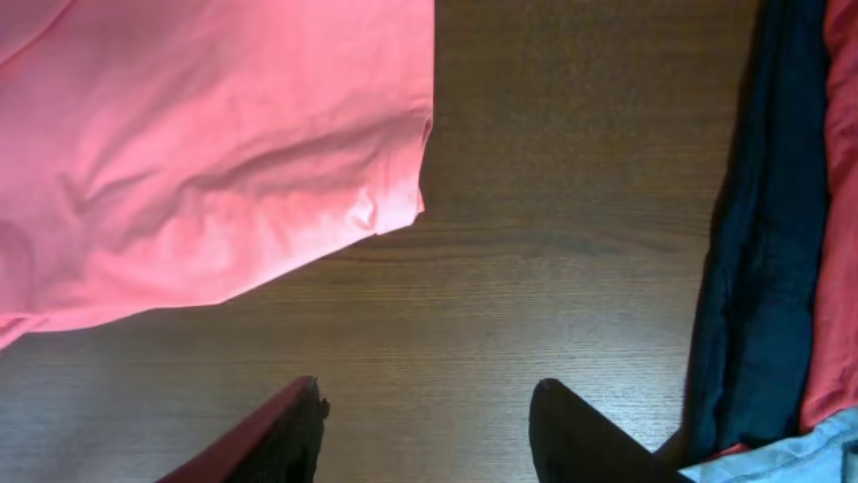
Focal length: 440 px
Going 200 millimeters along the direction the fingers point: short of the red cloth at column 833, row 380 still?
no
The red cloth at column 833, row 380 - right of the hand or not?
yes
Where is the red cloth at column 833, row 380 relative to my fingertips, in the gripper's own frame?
269 millimeters right; 132 millimeters down; 152 millimeters forward
